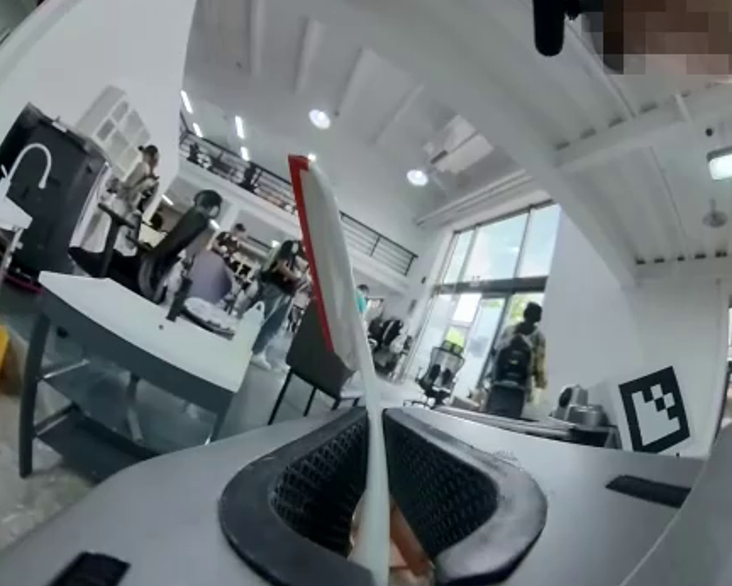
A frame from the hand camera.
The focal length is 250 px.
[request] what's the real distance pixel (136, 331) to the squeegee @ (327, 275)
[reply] 810 millimetres
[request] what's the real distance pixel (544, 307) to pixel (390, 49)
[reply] 3504 millimetres
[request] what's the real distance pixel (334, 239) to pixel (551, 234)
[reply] 4954 millimetres
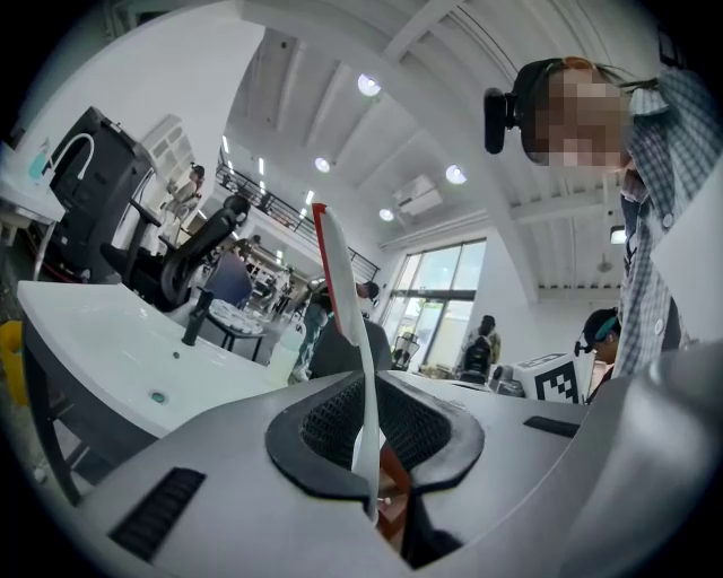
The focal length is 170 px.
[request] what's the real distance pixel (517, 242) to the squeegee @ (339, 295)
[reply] 2276 millimetres
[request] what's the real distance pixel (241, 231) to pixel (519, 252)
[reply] 6649 millimetres
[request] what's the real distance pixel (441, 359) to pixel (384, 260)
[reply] 4533 millimetres
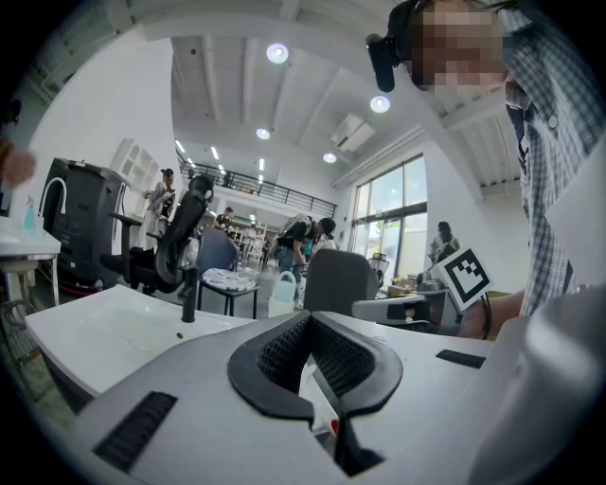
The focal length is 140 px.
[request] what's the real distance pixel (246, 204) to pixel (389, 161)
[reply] 5449 millimetres
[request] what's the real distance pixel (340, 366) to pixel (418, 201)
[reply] 4524 millimetres
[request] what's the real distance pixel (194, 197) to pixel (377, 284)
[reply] 1204 millimetres
